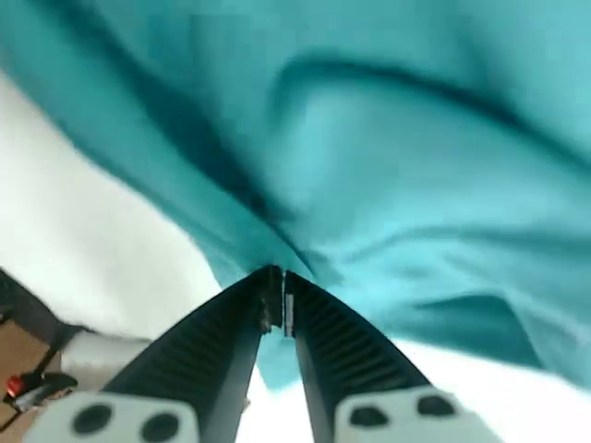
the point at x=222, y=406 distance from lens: 3.3 in
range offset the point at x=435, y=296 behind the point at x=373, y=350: 2.6 in
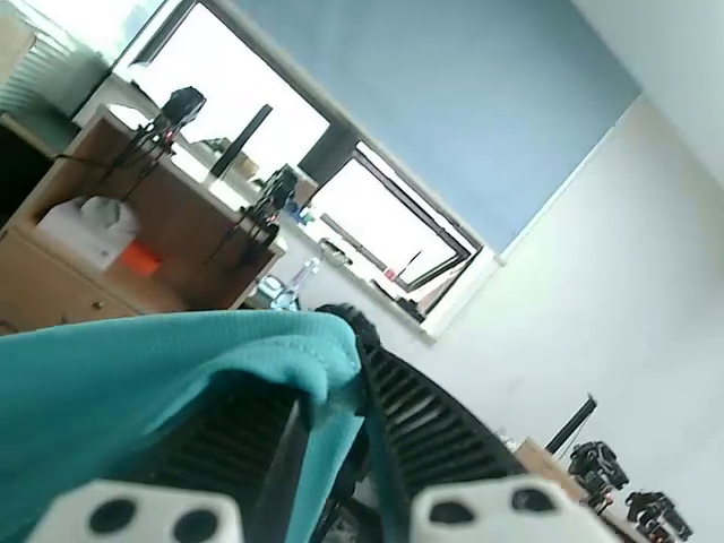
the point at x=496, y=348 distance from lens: 106.9 in
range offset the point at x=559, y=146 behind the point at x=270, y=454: 95.1 in
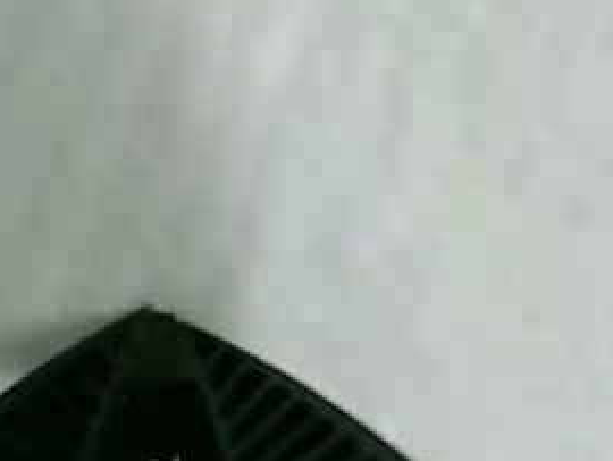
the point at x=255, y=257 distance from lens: 4.6 in
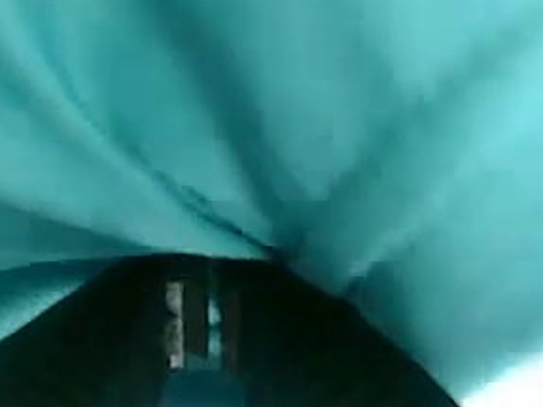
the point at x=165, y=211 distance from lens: 4.6 in
